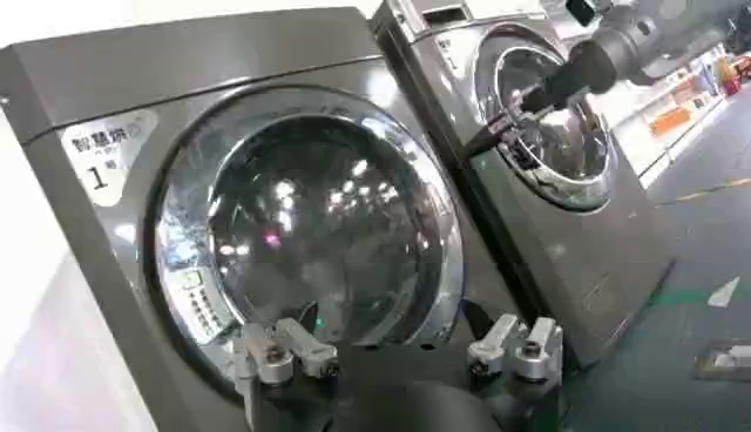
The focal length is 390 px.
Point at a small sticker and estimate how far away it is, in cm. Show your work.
Position in the image: (102, 143)
Edge pixels: (106, 119), (123, 187)
Apparent size = √((123 - 106)² + (187 - 119)²) = 70 px
True size ≈ 10.5 cm
Depth = focal length × true size / apparent size = 390 × 10.5 / 70 = 58.5 cm
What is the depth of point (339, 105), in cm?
71.1
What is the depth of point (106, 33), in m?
0.592
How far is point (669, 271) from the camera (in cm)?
102.9
